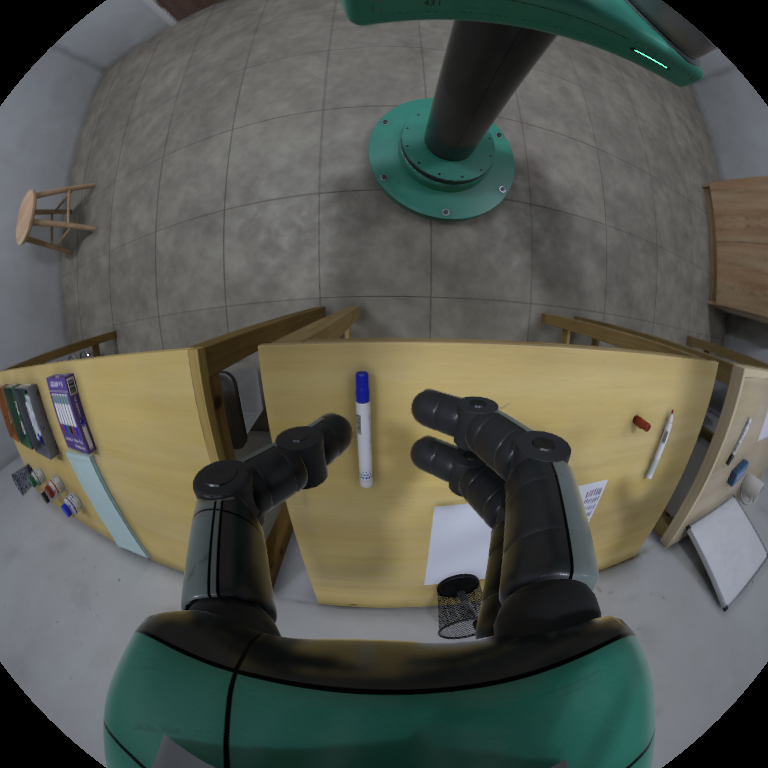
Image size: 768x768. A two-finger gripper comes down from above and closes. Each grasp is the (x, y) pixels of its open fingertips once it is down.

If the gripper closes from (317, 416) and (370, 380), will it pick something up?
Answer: No

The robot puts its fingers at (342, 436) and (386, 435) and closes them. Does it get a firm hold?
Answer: Yes

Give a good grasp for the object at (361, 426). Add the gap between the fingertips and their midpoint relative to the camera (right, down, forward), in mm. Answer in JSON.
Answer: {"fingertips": [[348, 431], [380, 432]], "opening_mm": 35, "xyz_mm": [-22, 53, 312]}

